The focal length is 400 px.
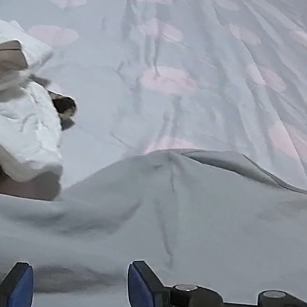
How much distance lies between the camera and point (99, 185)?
35.7cm

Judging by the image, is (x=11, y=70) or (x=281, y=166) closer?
(x=11, y=70)

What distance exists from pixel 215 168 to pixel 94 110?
0.143m

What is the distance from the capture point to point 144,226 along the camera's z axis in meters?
0.341

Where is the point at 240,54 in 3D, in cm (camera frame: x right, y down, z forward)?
(14.5, -16.0, 64.0)

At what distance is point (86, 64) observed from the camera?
19.88 inches

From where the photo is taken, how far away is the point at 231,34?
2.268ft

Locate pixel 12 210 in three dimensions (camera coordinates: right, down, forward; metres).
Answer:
(-0.095, 0.039, 0.263)

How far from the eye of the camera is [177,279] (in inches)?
12.23

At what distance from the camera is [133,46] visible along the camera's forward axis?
566 millimetres

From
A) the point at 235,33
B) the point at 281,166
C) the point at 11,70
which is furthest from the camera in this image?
the point at 235,33

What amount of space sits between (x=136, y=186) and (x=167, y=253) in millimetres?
73

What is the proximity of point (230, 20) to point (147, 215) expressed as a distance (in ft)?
1.728

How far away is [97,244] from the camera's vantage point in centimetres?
30.9

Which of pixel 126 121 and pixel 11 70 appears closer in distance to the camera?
pixel 11 70

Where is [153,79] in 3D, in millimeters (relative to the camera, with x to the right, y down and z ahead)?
(1, -95, 514)

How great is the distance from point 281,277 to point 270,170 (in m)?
0.136

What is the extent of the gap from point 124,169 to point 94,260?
12.0 cm

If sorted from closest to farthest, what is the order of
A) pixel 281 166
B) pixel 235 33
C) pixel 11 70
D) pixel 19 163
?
pixel 19 163
pixel 11 70
pixel 281 166
pixel 235 33

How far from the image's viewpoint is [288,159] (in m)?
0.468

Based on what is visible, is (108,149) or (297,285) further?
(108,149)

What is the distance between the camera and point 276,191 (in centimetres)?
42.0

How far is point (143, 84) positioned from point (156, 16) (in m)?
0.223
